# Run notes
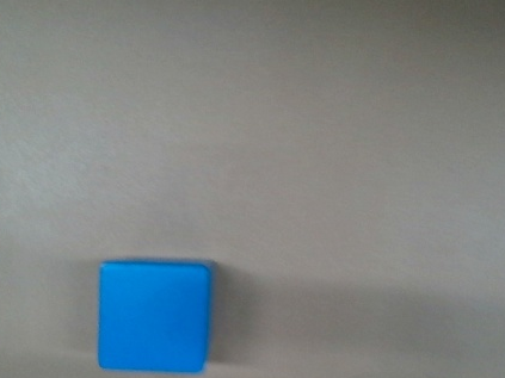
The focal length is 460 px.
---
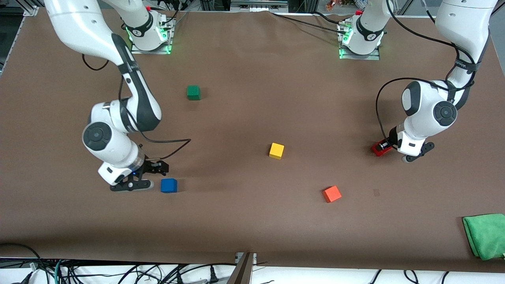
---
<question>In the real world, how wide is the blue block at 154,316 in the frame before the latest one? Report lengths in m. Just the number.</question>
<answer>0.050</answer>
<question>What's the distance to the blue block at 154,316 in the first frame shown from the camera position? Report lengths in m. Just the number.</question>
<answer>0.205</answer>
